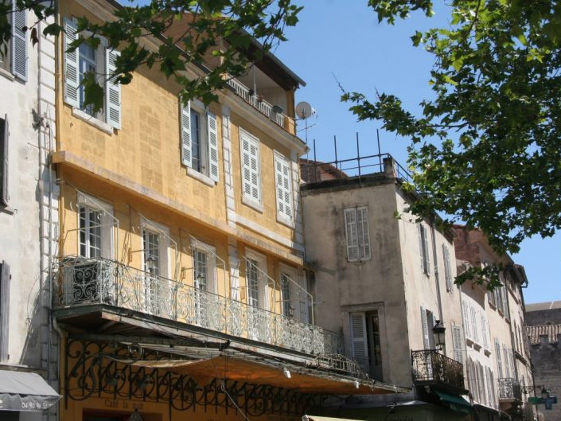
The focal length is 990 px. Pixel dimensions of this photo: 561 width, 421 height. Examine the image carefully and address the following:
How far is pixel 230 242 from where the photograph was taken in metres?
22.2

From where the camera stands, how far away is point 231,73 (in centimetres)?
1117

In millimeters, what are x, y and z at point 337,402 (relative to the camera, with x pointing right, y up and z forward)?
(1448, -4849, 25108)

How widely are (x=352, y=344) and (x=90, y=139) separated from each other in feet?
35.2

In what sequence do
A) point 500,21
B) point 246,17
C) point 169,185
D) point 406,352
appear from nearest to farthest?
point 246,17, point 500,21, point 169,185, point 406,352

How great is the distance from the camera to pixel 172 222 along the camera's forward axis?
19887 mm

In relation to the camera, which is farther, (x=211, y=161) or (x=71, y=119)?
(x=211, y=161)

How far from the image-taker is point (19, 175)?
15.5 meters

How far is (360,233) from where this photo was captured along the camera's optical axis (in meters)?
26.2

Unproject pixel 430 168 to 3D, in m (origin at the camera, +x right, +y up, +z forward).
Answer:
(2.89, 0.81, 19.20)

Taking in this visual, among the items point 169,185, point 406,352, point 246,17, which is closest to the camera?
point 246,17

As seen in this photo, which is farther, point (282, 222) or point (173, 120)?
point (282, 222)

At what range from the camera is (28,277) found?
50.4 ft

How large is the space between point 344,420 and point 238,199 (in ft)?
21.9

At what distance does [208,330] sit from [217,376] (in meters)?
2.12

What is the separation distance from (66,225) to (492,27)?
24.8 feet

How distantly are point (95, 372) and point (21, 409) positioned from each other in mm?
3007

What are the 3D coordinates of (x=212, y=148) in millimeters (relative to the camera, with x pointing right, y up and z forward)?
(-1509, 1385, 22128)

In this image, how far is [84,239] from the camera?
17.4m

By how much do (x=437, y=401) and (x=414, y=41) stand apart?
1219cm

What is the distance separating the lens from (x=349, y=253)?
26.1 metres

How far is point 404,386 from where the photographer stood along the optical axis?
24.8 meters
